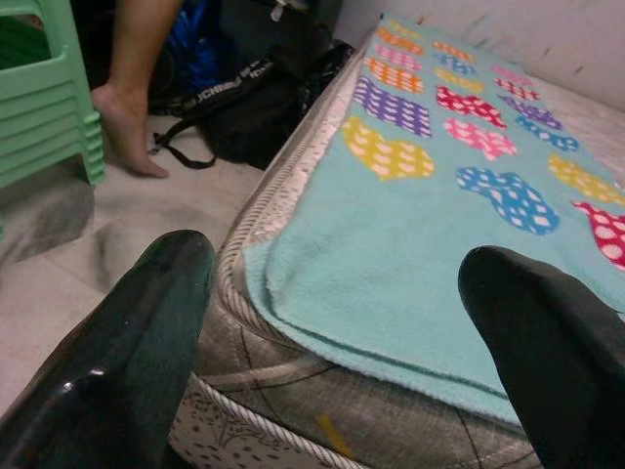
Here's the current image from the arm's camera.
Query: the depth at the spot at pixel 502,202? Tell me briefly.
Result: Around 463 mm.
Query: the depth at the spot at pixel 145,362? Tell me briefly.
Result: Around 62 mm.
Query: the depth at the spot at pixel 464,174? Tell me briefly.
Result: Around 495 mm.
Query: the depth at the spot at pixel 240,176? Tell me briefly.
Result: Around 1101 mm.
